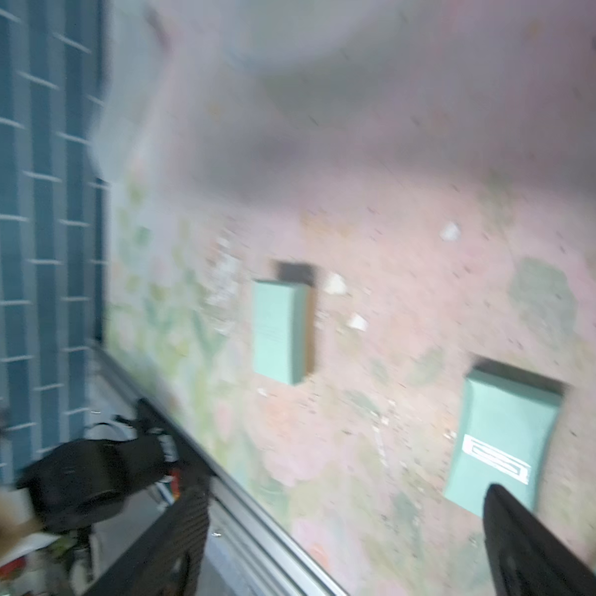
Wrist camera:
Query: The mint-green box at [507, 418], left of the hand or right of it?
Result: Right
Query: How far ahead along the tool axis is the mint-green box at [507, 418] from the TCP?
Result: About 0.08 m
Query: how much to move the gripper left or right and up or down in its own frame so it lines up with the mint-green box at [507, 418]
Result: 0.10 m to the right; 0.05 m down
